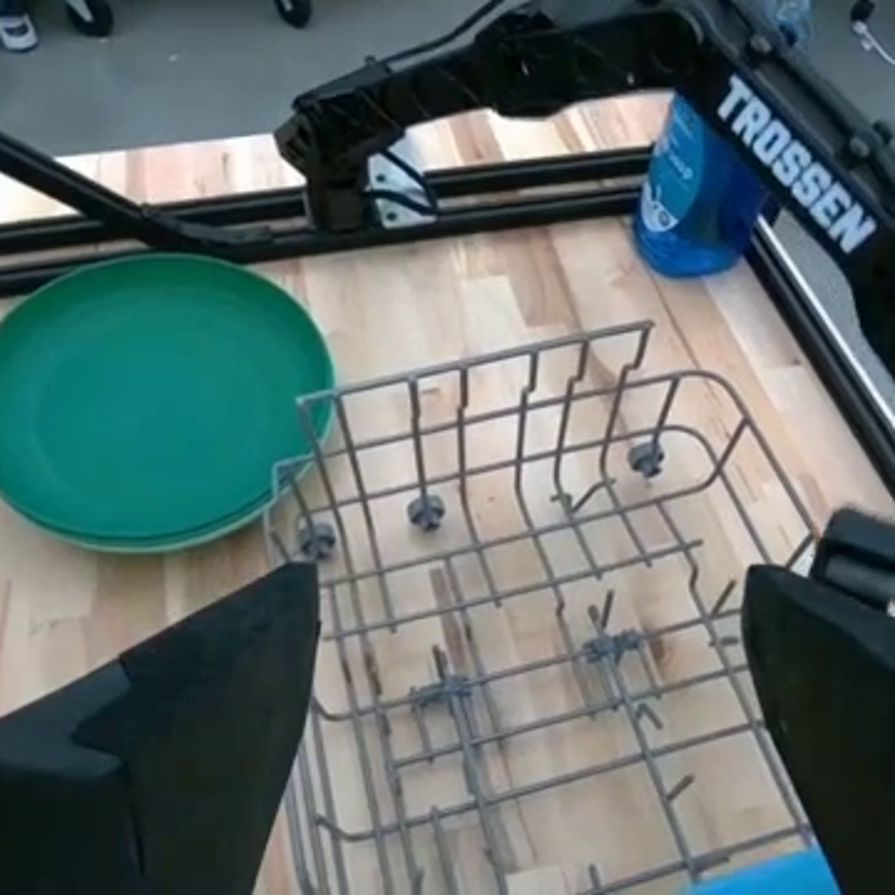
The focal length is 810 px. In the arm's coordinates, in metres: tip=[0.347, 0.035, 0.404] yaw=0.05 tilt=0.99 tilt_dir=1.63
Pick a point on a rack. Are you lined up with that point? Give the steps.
Rack: at (505, 650)
Spot straight below the gripper: below the image
Offset right in the image ≈ 0.016 m
Offset up in the image ≈ 0.157 m
Image right, in the arm's axes = (cos(yaw), sin(yaw)) = (cos(0.05), sin(0.05)) = (0.999, 0.050)
Image up, in the arm's axes = (-sin(yaw), cos(yaw)) = (-0.050, 0.999)
Move = offset right * image right + offset up * image up = 0.016 * (0.999, 0.050) + 0.157 * (-0.050, 0.999) = (0.008, 0.158) m
Goal = tip + move = (0.347, 0.035) + (0.008, 0.158) = (0.355, 0.193) m
Length of the move = sqrt(0.008^2 + 0.158^2) = 0.158 m
Lined up (within 0.02 m)? 0.158 >= 0.02, so no
